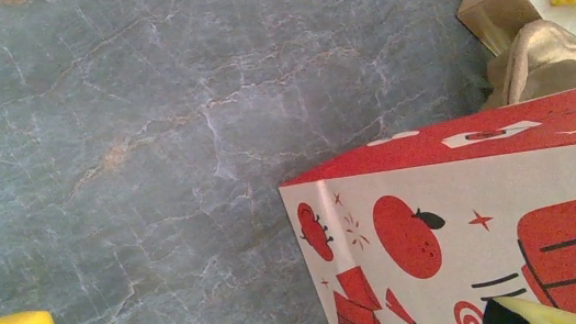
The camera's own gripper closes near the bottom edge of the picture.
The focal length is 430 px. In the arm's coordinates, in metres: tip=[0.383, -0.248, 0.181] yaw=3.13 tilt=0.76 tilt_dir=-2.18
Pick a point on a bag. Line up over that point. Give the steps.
Bag: pixel (464, 248)
Spot straight below the gripper: (129, 267)
Error right in the picture ≈ 0.096 m
Error up in the picture ≈ 0.011 m
Picture right, in the arm's axes = (cos(yaw), sin(yaw)) = (cos(3.13), sin(3.13)) = (-1.000, 0.012)
Picture up, in the arm's axes = (-sin(yaw), cos(yaw)) = (-0.012, -1.000)
Move = error right × picture right + error up × picture up = 0.096 × (-1.000, 0.012) + 0.011 × (-0.012, -1.000) = (-0.096, -0.010) m
New position = tip + move = (0.383, -0.248) + (-0.096, -0.010) = (0.287, -0.258) m
Distance to move = √((-0.096)² + (-0.010)²) = 0.097 m
Already lined up (within 0.02 m)? 0.097 ≥ 0.02, so no
